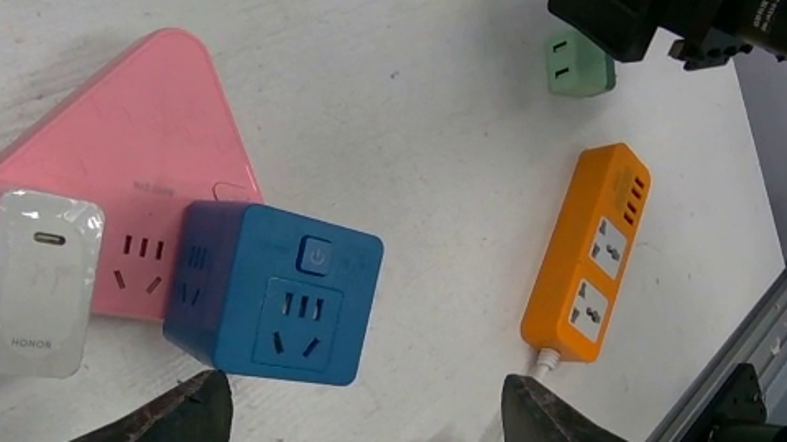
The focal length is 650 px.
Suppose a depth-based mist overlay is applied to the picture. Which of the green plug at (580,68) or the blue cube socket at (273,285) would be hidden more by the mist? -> The green plug.
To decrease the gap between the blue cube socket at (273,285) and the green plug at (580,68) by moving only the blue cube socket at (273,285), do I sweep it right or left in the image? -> Right.
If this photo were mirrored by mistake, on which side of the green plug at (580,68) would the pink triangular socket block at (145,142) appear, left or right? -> Right.
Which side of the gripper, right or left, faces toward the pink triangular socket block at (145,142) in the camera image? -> Left.
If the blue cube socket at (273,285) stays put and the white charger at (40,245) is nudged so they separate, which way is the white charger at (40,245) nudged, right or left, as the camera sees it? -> Left.
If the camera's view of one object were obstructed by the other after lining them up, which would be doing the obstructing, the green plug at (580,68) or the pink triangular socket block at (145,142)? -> The pink triangular socket block.
